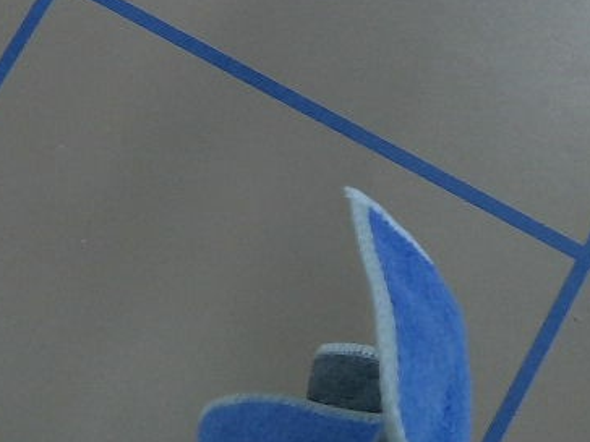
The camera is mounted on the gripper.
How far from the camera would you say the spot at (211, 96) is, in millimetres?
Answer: 495 millimetres
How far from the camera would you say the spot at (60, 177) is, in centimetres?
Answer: 49.9 centimetres
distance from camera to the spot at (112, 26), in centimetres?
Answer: 50.3 centimetres
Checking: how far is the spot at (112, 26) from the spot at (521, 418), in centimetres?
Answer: 36.7 centimetres
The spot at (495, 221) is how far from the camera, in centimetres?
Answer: 47.8 centimetres
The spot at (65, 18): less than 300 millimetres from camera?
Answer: No
